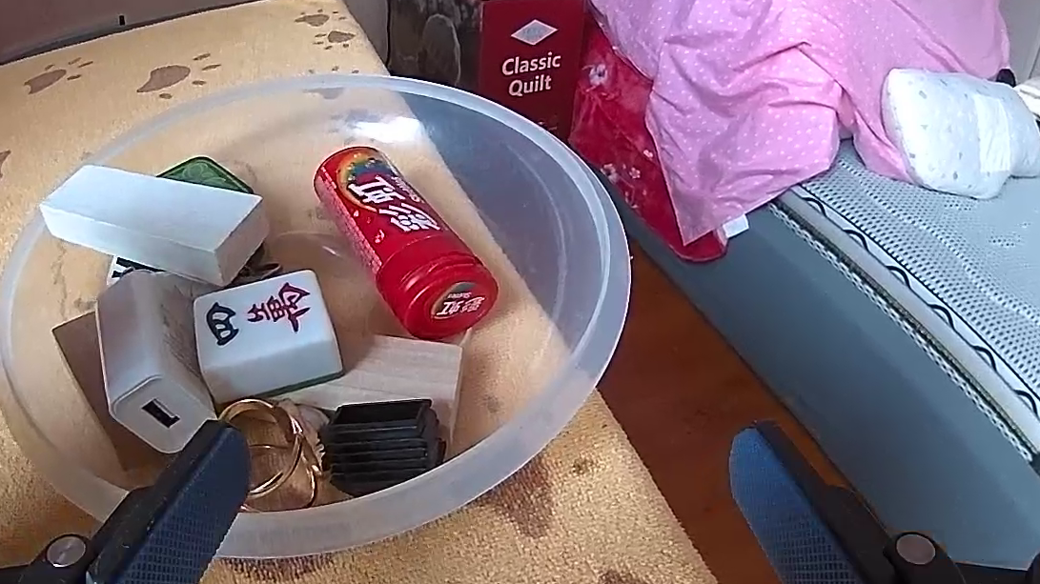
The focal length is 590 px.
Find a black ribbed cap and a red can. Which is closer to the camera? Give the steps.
Black ribbed cap: pixel (386, 442), depth ≈ 13.7 cm
Red can: pixel (410, 242), depth ≈ 18.9 cm
Depths: 13.7 < 18.9
Closer to the camera: black ribbed cap
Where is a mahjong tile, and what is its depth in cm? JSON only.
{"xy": [267, 328], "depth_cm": 15.1}
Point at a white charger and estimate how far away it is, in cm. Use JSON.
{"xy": [148, 361], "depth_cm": 12.6}
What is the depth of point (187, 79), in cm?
34.6
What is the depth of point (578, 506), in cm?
15.4
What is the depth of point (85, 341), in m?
0.160
